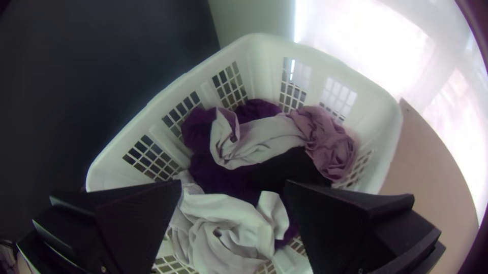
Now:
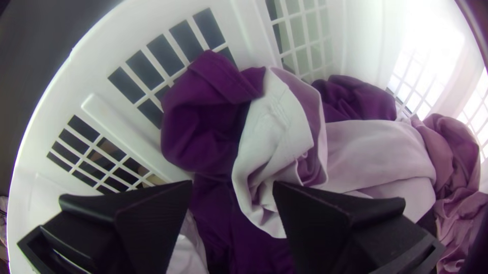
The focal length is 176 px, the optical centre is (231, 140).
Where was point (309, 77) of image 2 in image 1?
[235, 104]
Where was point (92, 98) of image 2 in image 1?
[154, 126]
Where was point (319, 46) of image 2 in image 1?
[238, 90]
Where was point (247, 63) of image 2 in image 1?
[208, 106]
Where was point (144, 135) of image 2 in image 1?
[172, 141]
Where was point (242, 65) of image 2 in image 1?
[207, 108]
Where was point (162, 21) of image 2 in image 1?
[180, 97]
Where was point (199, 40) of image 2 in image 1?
[191, 102]
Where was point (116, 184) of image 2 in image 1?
[155, 168]
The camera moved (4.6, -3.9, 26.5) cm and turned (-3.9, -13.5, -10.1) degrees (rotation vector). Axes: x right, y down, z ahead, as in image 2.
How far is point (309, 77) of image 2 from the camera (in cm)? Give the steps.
In image 1: (235, 104)
Lens distortion: too large to triangulate
Estimated depth ≈ 19.3 cm
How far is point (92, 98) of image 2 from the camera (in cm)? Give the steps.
In image 1: (154, 126)
Lens distortion: too large to triangulate
Estimated depth ≈ 10.9 cm
